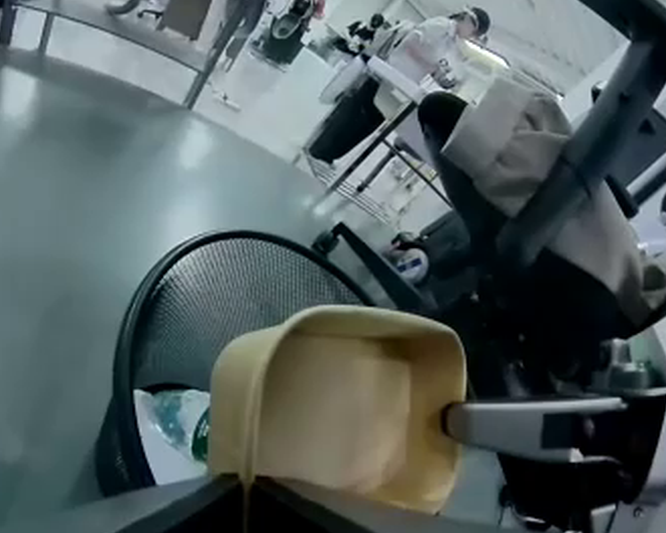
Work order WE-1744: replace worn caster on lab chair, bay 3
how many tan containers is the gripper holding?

The gripper is holding one tan container.

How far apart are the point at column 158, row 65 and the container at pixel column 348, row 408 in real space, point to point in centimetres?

257.5 cm.

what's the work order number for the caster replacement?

The work order number is WE-1744.

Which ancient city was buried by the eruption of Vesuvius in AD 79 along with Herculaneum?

Pompeii was buried along with Herculaneum.

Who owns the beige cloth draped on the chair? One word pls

Unknown

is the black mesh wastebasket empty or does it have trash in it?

The mesh wastebasket has some trash in it.

